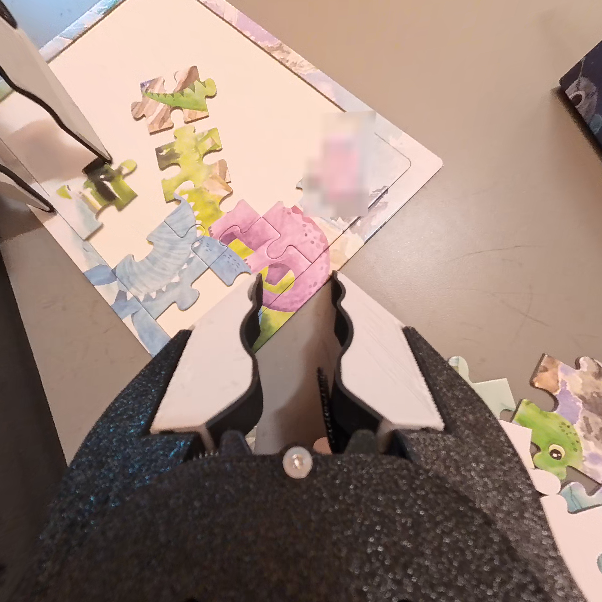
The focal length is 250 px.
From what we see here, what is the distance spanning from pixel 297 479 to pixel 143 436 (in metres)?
0.04

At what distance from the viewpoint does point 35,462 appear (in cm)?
13.8

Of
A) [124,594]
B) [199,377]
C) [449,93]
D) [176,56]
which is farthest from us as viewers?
[176,56]

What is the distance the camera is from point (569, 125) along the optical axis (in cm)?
16.0

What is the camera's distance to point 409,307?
0.15 m

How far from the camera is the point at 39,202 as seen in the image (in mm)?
166

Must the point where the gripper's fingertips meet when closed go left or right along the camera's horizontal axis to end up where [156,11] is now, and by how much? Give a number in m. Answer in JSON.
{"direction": "left", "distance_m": 0.116}

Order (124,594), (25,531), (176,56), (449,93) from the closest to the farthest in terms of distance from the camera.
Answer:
(124,594)
(25,531)
(449,93)
(176,56)

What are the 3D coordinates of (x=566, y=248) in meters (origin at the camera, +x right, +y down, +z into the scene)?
(0.154, -0.031, 0.147)

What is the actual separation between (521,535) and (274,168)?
0.19 m

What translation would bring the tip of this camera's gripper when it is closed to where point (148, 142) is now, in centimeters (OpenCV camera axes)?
(-11.0, -10.0, 3.1)

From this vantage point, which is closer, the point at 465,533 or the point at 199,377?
the point at 465,533

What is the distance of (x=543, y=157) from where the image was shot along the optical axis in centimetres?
15.7

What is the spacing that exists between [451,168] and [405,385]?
0.511 feet

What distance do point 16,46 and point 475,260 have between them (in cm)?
27.2

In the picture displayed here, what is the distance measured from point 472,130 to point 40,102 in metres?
0.26

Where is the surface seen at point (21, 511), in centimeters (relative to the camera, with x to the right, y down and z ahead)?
(-14.2, 10.7, 12.8)

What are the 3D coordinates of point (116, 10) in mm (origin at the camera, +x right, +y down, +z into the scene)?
(-153, -241, 209)

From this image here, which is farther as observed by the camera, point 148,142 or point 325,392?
point 148,142

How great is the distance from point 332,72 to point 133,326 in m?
0.22

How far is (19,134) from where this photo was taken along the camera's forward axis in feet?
0.64

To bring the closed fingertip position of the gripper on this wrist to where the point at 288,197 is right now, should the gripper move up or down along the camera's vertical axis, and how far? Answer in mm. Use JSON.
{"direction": "up", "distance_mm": 53}

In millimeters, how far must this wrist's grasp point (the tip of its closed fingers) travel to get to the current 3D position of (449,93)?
161

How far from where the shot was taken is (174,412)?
6.5 cm

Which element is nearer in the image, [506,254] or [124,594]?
[124,594]

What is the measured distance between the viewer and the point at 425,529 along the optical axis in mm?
43

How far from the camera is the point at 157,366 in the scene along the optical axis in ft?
0.26
